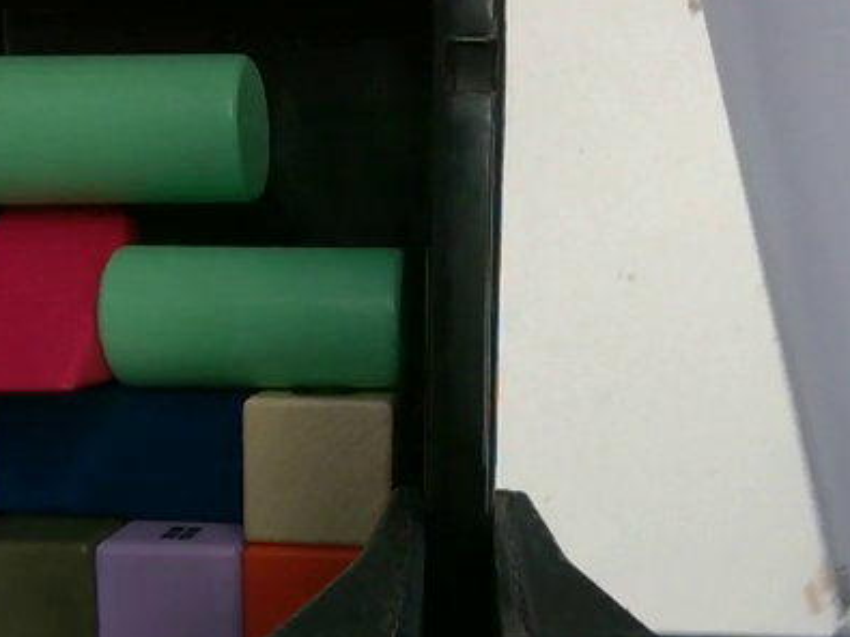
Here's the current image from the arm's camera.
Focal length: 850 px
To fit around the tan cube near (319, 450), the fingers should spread 1.1 inches.
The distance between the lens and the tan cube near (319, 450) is 6.4 inches.
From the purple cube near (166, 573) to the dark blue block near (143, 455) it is 1.1 inches.
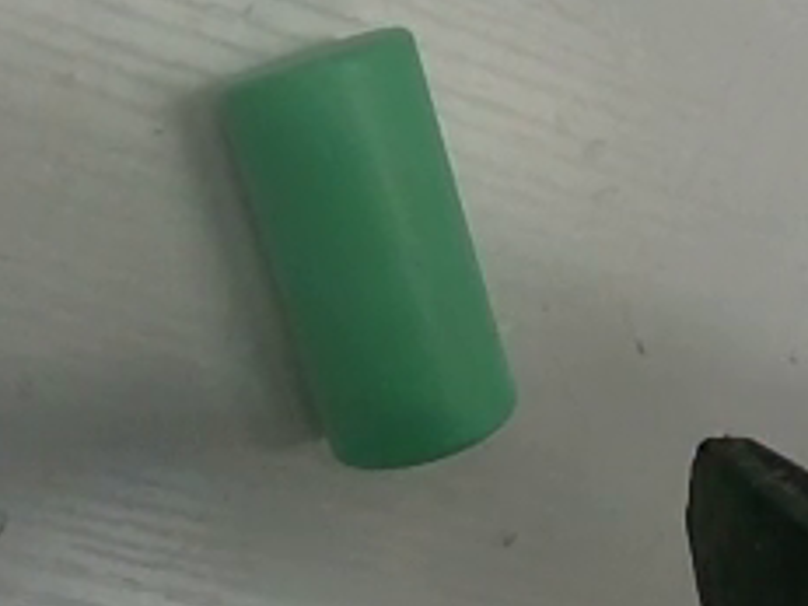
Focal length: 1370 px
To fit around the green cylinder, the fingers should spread 1.1 inches.
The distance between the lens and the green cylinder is 7.2 inches.
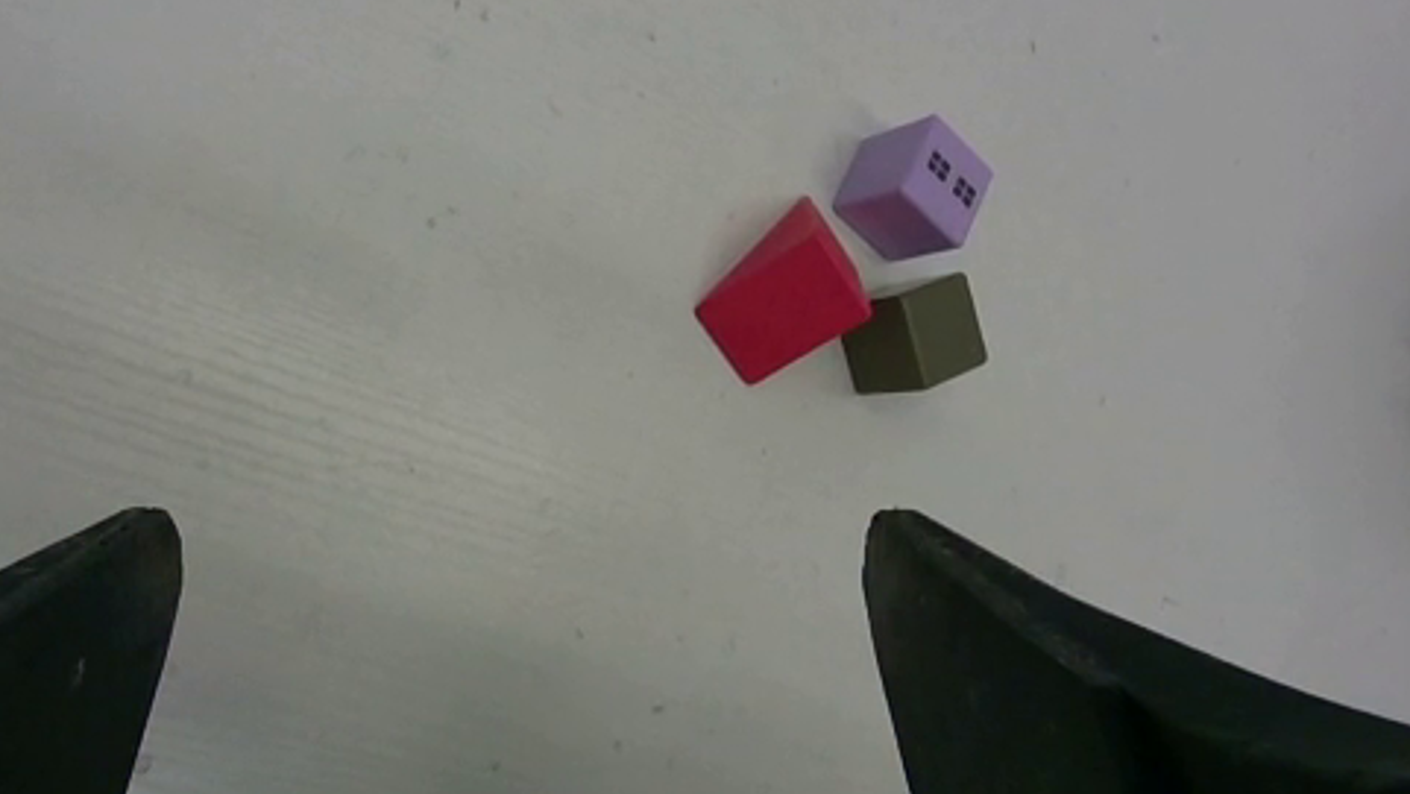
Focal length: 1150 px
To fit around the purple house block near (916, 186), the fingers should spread 1.8 inches.
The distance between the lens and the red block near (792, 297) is 12.5 inches.
